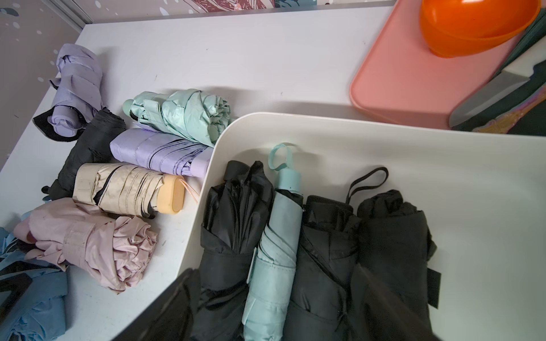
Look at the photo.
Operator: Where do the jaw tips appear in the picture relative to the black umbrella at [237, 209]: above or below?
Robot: Below.
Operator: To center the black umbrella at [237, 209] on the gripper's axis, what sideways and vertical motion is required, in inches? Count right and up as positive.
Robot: -1.5, -1.3
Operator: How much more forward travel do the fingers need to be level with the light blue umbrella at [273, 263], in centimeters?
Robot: 5.8
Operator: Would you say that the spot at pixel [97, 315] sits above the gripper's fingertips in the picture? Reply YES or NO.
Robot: NO.
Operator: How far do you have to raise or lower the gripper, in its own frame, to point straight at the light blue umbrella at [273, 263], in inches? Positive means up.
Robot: -2.5
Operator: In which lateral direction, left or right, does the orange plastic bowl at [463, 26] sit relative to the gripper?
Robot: right
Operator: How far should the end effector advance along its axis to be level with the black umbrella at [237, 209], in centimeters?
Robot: 9.3
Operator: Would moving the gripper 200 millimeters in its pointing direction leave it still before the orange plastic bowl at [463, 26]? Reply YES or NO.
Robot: YES.
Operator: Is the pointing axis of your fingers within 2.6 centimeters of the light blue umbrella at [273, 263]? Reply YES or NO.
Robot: NO.
